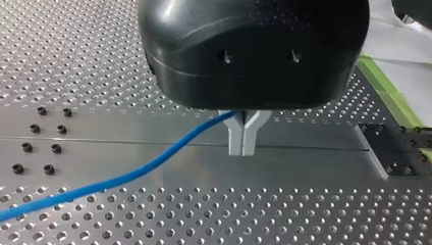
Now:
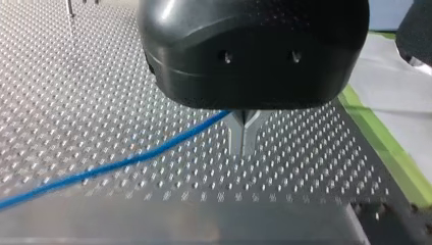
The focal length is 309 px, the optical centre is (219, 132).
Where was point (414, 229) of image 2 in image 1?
[403, 142]
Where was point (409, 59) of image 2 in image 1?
[402, 17]
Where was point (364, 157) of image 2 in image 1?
[367, 95]
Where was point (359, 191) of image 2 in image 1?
[363, 117]
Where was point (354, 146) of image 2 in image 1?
[358, 86]
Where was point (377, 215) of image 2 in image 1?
[377, 132]
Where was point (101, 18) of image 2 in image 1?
out of view
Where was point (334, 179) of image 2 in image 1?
[345, 109]
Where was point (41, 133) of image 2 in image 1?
[117, 69]
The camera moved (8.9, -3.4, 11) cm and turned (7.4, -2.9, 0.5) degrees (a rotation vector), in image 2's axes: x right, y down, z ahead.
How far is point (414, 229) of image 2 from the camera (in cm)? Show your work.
Match in image 1: (403, 142)
Lens distortion: small
With the camera's turn undone = (403, 142) rotated by (-7.4, 2.9, -0.5) degrees = (428, 182)
Disparity in y = 182 − 229 = -47 px
Pixels from centre = 182 − 132 = 50 px
Depth = (focal length × move down − pixels from centre × move ahead) / disparity = (309 × (-3.4) − 50 × 11) / (-47) = (-1050.6 − 550) / (-47) = -1600.6 / (-47) = 34.1 cm
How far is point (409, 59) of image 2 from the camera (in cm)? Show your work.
Match in image 1: (402, 17)
Lens distortion: small
With the camera's turn undone = (402, 17) rotated by (-7.4, 2.9, -0.5) degrees = (415, 56)
Disparity in x = 415 − 409 = 6 px, too small to triangulate
Depth by eye ≈ 83.2 cm
